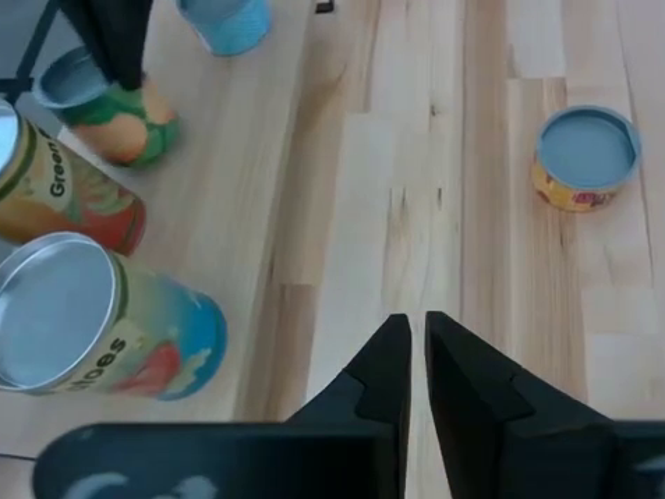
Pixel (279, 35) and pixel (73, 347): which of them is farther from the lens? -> Pixel (279, 35)
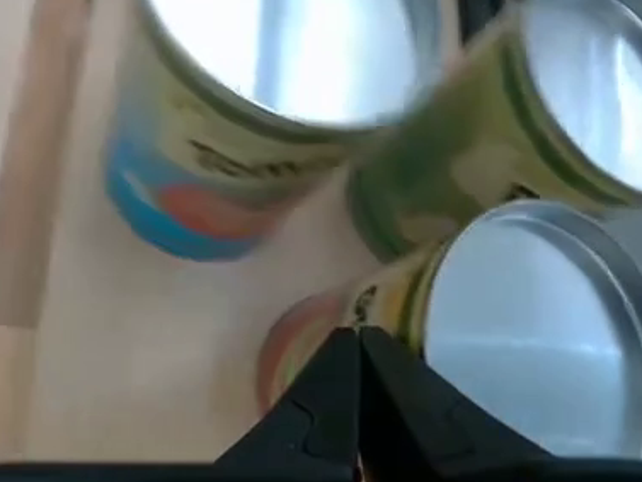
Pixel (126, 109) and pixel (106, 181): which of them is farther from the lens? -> Pixel (106, 181)
